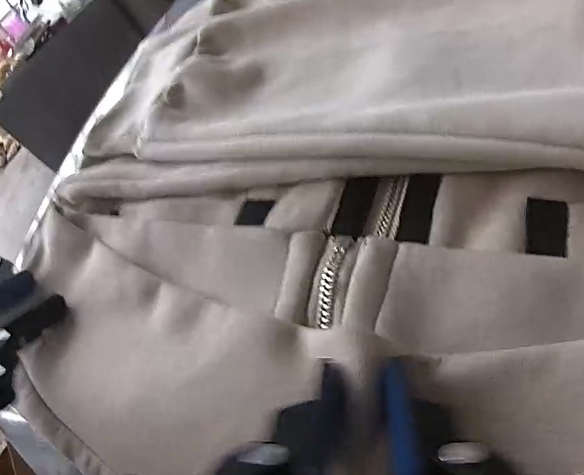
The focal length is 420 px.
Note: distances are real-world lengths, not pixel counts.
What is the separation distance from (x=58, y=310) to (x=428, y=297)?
0.189 m

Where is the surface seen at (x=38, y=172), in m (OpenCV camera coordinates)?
(-1.085, -0.287, 1.550)

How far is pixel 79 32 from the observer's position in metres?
1.181

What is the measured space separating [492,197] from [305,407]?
0.325ft

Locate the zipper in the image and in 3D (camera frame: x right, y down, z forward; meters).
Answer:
[331, 282], at (0.013, 0.015, 0.144)

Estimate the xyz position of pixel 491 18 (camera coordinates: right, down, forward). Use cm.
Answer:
(9.8, -11.8, 18.2)

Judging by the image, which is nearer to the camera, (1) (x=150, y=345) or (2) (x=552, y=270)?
(2) (x=552, y=270)

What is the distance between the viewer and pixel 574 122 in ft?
0.386

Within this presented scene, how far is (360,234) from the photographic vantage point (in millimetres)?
154

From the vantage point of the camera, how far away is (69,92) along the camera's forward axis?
1250mm

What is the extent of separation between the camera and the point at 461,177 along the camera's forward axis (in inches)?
5.85

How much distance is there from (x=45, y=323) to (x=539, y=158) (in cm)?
24.2

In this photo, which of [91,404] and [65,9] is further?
[65,9]

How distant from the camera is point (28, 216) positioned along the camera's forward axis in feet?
4.623

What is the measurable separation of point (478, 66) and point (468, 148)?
0.060 metres

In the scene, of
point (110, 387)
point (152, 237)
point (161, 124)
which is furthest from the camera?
point (161, 124)

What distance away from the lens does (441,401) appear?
10.5cm

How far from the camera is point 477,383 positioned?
10.3 centimetres
